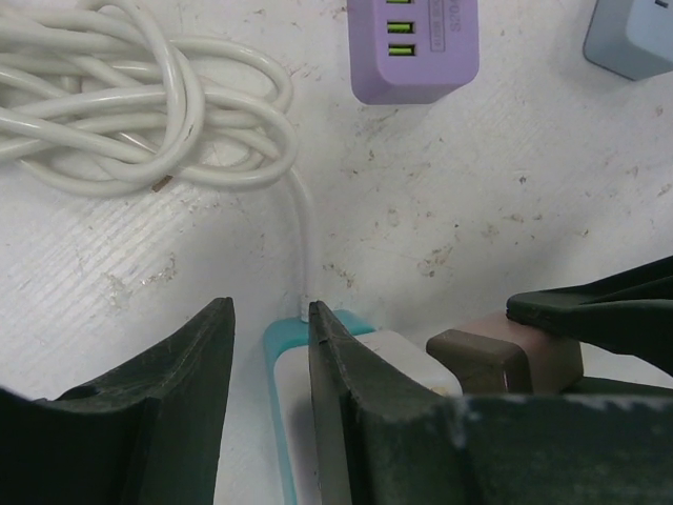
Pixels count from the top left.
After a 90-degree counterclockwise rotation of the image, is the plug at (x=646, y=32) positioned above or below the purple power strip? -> above
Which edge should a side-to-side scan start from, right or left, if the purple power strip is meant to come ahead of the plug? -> left
